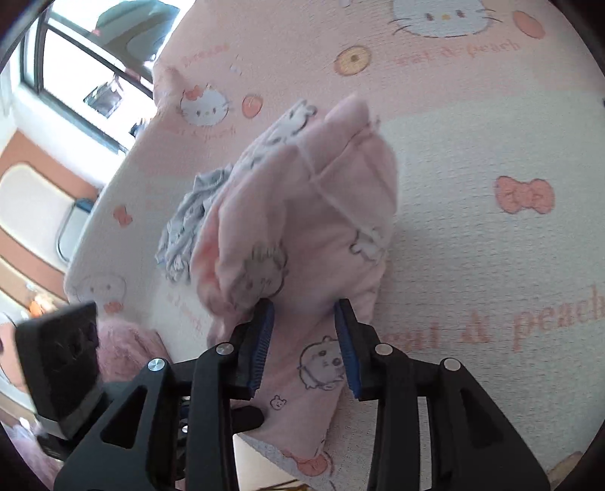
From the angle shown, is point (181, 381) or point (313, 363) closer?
point (181, 381)

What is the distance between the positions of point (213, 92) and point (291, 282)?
0.601m

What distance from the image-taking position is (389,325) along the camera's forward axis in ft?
0.528

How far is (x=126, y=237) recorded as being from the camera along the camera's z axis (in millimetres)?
436

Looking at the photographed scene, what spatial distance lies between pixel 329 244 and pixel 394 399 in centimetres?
8.8

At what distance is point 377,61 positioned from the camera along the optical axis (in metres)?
0.300

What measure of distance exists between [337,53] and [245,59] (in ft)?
0.719

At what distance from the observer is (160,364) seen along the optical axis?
0.228 feet

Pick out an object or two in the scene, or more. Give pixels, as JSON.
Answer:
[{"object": "window", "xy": [76, 56]}, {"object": "bunched leg", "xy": [302, 211]}]

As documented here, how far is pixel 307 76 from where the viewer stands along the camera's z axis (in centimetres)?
37.7

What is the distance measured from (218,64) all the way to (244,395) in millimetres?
656

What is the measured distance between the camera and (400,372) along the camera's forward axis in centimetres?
6.6

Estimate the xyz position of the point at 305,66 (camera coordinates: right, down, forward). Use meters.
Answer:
(0.007, -0.376, 0.367)

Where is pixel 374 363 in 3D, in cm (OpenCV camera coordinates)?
(2.7, 4.1, 7.6)

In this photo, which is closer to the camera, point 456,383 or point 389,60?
point 456,383

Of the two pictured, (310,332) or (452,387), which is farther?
(310,332)

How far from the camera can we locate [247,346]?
0.086 meters

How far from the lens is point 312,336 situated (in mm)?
139
